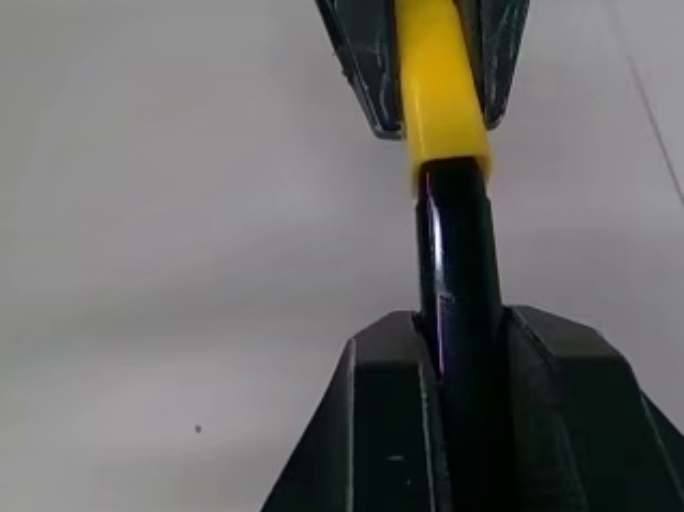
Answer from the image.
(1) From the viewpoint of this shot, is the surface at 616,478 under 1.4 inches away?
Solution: No.
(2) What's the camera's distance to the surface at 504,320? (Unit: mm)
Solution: Roughly 93 millimetres from the viewpoint.
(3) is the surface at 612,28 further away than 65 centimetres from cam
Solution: No.
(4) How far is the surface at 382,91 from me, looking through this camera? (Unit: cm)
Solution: Estimated at 11.2 centimetres.
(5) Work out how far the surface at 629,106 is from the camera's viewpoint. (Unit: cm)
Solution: Its depth is about 29.5 centimetres.
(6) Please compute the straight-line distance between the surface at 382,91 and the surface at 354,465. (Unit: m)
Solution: Around 0.060 metres.
